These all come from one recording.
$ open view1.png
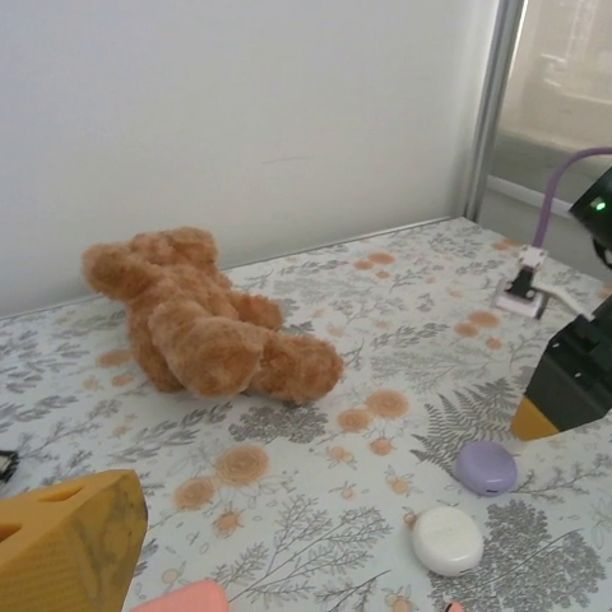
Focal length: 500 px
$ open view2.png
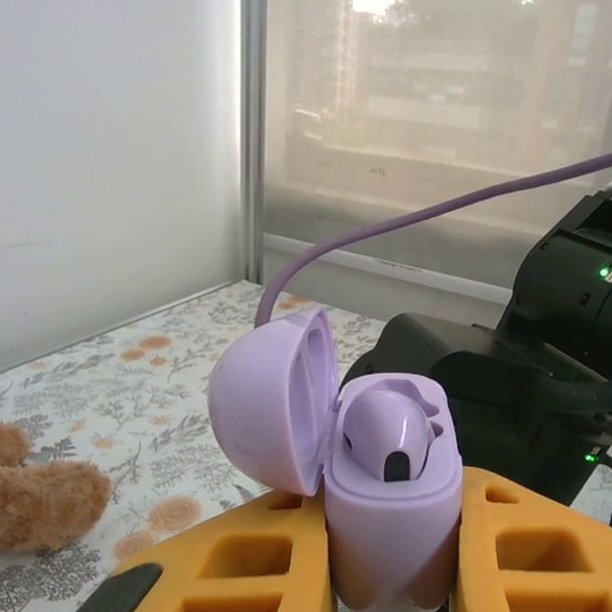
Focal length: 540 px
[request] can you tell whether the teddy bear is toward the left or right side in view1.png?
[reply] left
